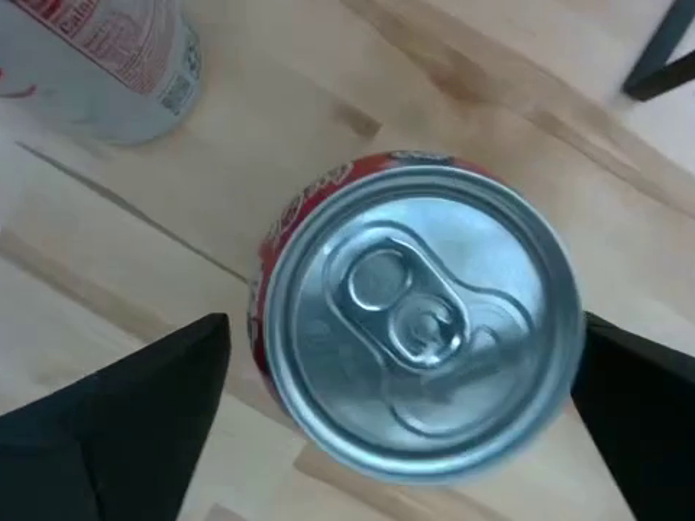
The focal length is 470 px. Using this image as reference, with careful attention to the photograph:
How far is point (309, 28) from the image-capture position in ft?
0.656

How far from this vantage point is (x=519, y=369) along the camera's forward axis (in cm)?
9.6

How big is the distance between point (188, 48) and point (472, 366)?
0.151 m

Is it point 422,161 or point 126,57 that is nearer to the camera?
point 422,161

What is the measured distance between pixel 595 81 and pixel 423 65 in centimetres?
7.7

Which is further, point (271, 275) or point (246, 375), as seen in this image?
point (246, 375)

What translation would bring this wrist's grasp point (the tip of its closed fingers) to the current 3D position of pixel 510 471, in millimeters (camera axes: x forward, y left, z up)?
(100, -60, -76)

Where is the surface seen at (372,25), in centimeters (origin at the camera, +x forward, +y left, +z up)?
(20.1, -1.1, 10.1)

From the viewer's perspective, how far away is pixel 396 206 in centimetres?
9.3

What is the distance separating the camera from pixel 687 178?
0.207 meters

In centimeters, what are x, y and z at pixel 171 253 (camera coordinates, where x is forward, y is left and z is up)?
(20.1, 7.4, 0.3)

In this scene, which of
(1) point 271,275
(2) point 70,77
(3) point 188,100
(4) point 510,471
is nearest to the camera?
(1) point 271,275

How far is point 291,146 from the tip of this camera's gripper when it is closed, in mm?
120

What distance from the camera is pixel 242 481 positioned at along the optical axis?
20.5cm

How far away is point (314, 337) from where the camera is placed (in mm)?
94

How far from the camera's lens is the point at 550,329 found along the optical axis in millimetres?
95

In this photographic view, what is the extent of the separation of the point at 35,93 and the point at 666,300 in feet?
0.820

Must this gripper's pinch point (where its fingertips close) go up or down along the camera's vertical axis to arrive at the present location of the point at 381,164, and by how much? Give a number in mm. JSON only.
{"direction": "up", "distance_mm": 37}

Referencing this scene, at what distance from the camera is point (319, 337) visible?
0.094m

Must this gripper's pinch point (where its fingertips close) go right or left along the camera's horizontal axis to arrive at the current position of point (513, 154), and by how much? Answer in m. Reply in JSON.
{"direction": "right", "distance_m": 0.060}

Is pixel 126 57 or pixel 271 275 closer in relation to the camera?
pixel 271 275

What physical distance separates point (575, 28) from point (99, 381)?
0.226m

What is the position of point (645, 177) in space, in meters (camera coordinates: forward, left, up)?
(0.206, -0.134, 0.037)

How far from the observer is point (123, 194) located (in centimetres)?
20.0

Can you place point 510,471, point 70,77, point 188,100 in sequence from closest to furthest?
point 70,77 → point 188,100 → point 510,471

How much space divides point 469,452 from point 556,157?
0.155 m

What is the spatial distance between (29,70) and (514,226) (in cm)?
11.8
